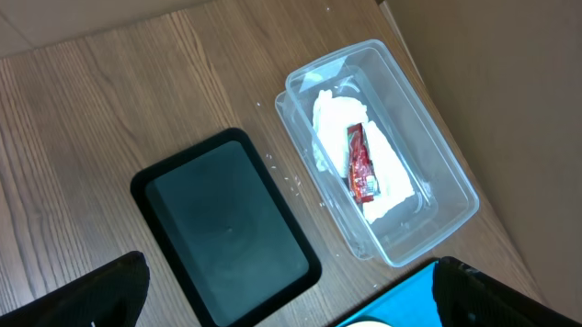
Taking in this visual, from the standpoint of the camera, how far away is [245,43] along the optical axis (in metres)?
0.541

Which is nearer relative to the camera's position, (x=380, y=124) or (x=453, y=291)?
(x=453, y=291)

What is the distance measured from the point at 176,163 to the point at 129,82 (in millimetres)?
157

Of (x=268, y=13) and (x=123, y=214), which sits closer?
(x=123, y=214)

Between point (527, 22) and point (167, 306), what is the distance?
0.637 m

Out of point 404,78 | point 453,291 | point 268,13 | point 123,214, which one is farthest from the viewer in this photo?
point 268,13

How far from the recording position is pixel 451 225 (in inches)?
17.24

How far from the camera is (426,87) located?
0.619 m

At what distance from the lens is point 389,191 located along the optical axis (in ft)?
1.714

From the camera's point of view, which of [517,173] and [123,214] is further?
[517,173]

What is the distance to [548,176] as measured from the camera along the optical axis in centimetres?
45.8

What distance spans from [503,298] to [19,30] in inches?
24.05

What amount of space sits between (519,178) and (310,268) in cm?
38.9

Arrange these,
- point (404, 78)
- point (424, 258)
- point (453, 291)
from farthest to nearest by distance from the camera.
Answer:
point (424, 258)
point (404, 78)
point (453, 291)

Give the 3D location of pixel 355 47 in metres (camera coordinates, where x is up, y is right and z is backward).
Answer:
(0.185, 0.102, -0.473)

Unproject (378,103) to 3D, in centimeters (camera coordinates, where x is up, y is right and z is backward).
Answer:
(11.3, 16.3, -55.8)

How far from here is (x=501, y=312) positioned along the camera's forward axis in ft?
0.216

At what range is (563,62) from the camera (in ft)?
1.251

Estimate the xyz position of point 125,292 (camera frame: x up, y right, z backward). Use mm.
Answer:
(-36, -46, -83)

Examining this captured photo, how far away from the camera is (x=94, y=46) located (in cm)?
48.3

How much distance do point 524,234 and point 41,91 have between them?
2.785 ft

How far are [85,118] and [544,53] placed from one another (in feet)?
2.180

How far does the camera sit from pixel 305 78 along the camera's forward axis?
0.475m
